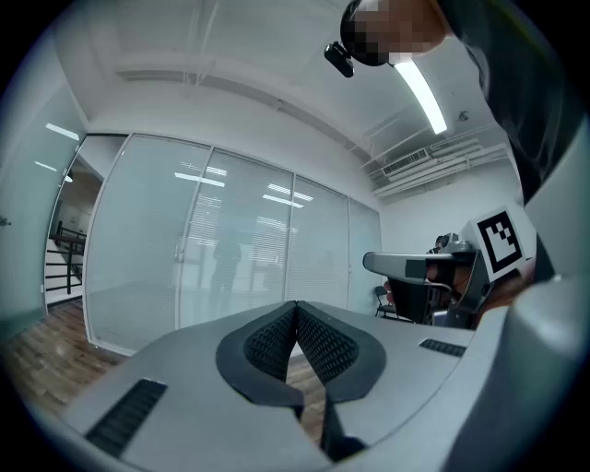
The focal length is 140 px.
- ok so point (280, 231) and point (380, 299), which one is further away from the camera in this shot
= point (380, 299)
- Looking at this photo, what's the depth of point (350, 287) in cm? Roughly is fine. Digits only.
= 190
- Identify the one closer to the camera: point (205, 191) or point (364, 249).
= point (205, 191)
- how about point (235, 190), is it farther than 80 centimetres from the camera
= yep
